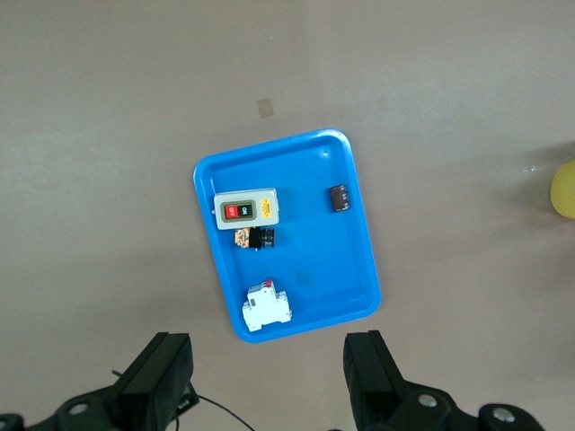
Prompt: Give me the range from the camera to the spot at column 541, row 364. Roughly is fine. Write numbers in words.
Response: twenty-six inches

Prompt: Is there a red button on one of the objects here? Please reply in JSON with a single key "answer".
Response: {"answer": "yes"}

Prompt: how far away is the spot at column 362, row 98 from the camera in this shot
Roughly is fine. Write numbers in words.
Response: twenty-three inches

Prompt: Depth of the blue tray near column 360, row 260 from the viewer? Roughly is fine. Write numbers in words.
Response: twenty-four inches

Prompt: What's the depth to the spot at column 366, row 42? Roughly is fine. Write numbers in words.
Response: twenty-three inches

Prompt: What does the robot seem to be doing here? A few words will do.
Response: Picking or sorting small parts

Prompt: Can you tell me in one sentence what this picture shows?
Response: Seen from above, a blue tray holding a few small electrical-looking parts sits on a plain beige-grey surface, with two black gripper fingers at the bottom and part of a yellow object at the right edge.

